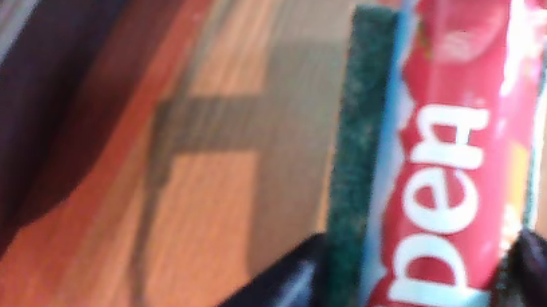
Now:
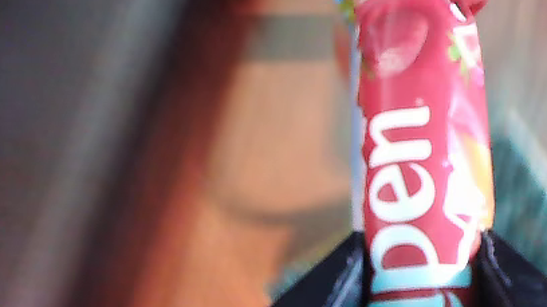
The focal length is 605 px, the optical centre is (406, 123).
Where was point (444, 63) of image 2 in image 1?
moved
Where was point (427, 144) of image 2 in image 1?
moved
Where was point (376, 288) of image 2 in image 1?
moved
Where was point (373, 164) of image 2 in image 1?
moved
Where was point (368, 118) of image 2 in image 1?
moved
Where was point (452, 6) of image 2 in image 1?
moved
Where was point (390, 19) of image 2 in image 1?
moved
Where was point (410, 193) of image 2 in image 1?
moved
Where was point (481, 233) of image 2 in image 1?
moved
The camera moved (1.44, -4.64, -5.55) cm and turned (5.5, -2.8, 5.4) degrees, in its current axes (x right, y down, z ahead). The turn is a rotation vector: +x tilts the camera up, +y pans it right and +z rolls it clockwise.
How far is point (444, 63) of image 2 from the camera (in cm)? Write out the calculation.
Same point in image 1: it moved, so can't triangulate
Depth by eye ≈ 12.9 cm
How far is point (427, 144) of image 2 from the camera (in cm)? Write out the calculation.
Same point in image 1: it moved, so can't triangulate
Depth by eye ≈ 12.3 cm
